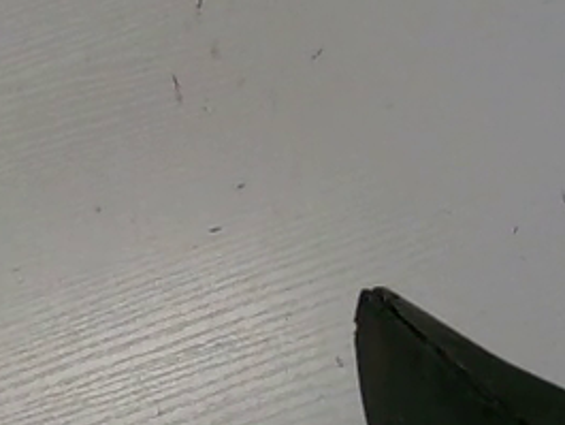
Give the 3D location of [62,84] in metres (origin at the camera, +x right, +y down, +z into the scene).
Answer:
(-0.101, -0.059, 0.374)

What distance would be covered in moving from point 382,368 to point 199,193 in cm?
22.9

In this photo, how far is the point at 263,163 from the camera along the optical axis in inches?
14.20

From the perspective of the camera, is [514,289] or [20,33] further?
[20,33]

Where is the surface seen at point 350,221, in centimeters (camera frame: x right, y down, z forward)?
(2.7, 0.4, 35.2)

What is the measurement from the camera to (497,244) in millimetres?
348

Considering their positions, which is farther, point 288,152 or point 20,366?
point 288,152

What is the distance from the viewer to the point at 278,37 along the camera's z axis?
1.249 feet

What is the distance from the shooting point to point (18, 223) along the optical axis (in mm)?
353

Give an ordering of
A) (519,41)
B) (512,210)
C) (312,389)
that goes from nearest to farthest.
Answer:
(312,389), (512,210), (519,41)

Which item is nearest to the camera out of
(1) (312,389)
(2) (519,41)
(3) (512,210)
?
(1) (312,389)

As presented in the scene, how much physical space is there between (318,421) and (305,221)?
0.266ft

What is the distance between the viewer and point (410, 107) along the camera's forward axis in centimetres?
36.8

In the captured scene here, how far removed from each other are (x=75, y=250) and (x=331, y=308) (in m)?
0.11

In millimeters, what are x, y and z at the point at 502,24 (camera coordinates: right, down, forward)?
(95, -82, 381)

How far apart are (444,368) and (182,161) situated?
0.26 meters

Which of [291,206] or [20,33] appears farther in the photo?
[20,33]

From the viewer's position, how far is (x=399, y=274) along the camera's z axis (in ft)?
1.13

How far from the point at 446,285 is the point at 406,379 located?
223 millimetres

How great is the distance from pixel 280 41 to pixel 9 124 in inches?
5.05

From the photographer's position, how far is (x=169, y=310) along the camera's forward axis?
13.38 inches

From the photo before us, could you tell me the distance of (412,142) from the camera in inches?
14.29

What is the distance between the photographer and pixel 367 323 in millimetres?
147
